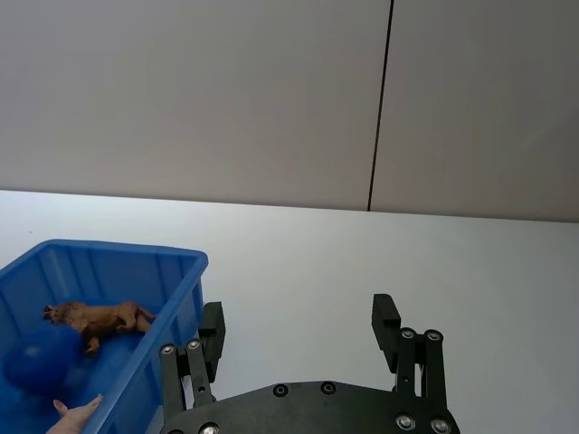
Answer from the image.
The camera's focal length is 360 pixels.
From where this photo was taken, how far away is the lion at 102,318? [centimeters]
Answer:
32.9 centimeters.
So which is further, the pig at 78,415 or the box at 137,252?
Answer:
The box.
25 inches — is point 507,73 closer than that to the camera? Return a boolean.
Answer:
True
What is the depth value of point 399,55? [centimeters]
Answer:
49.2 centimeters.
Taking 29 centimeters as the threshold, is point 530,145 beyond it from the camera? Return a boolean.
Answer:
True
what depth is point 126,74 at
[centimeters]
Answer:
54.9 centimeters.
